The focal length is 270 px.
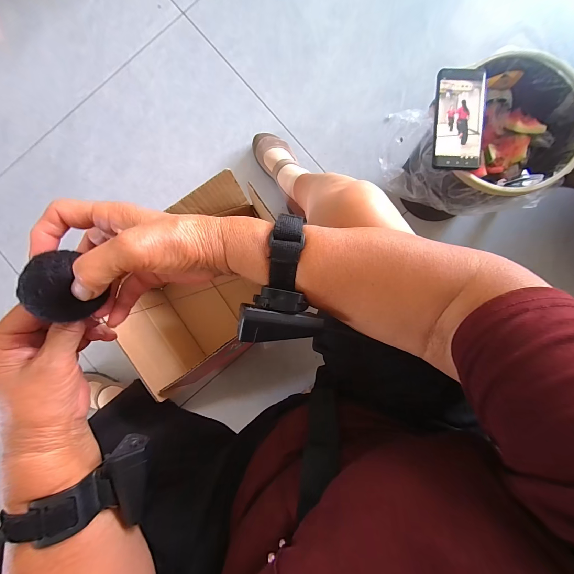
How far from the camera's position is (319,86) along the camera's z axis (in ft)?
2.344

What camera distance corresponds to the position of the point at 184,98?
72.5cm

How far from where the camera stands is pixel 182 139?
717 mm

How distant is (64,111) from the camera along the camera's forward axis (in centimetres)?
73.7

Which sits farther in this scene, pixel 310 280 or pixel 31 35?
pixel 31 35

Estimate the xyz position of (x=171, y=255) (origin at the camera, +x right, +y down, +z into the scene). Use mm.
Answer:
(-84, -23, 195)

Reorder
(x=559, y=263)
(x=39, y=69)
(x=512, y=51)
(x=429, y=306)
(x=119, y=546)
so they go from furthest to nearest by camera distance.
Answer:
(x=39, y=69)
(x=559, y=263)
(x=512, y=51)
(x=119, y=546)
(x=429, y=306)

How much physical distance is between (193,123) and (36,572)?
840mm

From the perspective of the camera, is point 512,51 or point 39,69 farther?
point 39,69

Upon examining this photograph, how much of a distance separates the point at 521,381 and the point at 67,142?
102.1 centimetres

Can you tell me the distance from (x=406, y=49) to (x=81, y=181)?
92.1 centimetres

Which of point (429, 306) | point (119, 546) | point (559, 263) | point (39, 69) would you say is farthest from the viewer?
point (39, 69)

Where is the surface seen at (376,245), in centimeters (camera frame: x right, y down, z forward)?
(6.9, -3.2, 20.5)

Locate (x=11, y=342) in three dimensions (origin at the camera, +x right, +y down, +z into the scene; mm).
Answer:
(-217, 44, 211)

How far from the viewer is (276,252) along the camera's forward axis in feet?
0.684

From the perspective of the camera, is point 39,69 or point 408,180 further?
point 39,69

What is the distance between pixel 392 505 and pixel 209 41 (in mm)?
995

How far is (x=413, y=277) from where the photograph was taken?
0.650 feet

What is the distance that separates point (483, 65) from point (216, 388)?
0.858 metres

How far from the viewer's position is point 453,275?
19.3 cm

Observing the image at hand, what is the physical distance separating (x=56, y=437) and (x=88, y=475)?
47 millimetres

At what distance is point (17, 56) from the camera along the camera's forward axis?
743mm

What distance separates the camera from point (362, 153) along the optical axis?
697 millimetres
